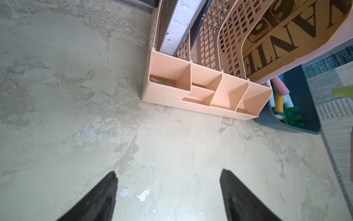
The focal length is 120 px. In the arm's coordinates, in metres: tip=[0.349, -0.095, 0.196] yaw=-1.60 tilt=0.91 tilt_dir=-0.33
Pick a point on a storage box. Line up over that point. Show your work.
Storage box: pixel (267, 119)
Going straight down, the gripper lands at: (139, 167)
Offset right in the image ≈ 0.340 m
Offset up in the image ≈ 0.114 m
Image right, in the arm's axes = (cos(yaw), sin(yaw)) = (cos(-1.60), sin(-1.60)) = (-0.029, -1.000)
Image up, in the arm's axes = (-sin(yaw), cos(yaw)) = (1.000, -0.029)
Move = offset right × image right + offset up × image up = 0.340 × (-0.029, -1.000) + 0.114 × (1.000, -0.029) = (0.104, -0.343) m
Target = tip + move = (0.349, -0.095) + (0.104, -0.343) = (0.453, -0.438) m
Distance to move = √(0.104² + (-0.343)²) = 0.358 m
Lined up already (within 0.02 m)? 0.358 ≥ 0.02, so no
